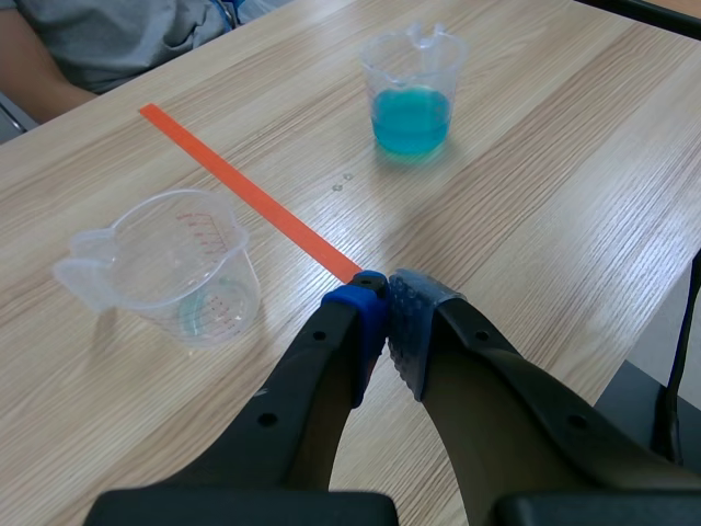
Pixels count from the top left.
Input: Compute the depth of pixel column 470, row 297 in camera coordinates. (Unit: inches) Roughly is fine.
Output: Estimated at 13 inches.
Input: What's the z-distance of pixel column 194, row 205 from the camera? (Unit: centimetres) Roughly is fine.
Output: 30 centimetres or so.
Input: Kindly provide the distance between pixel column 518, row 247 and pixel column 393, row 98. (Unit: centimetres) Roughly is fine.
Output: Around 17 centimetres, point to point.
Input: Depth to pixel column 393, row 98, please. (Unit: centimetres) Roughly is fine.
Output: The depth is 38 centimetres.
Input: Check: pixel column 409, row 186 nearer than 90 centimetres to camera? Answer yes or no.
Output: Yes.
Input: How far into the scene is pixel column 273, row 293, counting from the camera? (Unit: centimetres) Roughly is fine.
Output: Roughly 35 centimetres.
